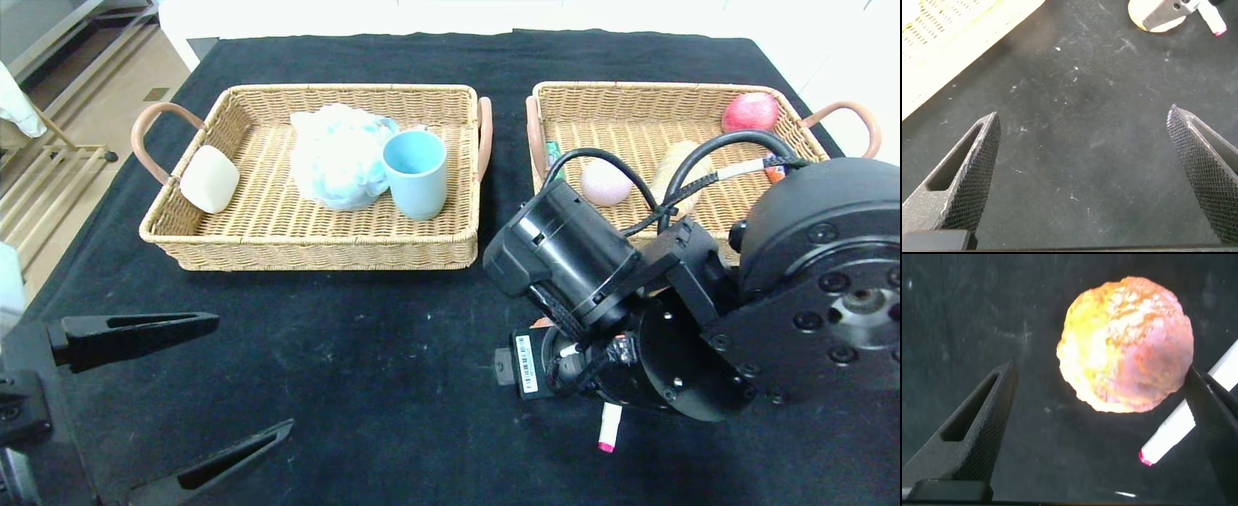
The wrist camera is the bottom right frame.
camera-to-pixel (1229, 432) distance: 8 centimeters.
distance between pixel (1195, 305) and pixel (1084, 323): 8 centimeters.
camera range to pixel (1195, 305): 14 centimeters.
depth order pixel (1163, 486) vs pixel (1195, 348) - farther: Pixel (1163, 486).
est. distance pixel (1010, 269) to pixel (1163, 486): 21 centimeters.
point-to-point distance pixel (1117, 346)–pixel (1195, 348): 8 centimeters.
